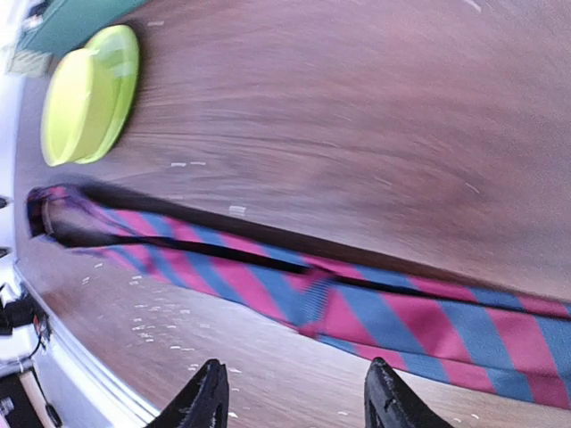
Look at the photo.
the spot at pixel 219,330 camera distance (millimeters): 215
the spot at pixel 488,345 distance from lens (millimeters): 127
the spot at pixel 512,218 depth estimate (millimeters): 125
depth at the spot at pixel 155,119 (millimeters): 234
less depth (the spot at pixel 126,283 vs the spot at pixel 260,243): spot at pixel 260,243
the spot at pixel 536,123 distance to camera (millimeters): 115
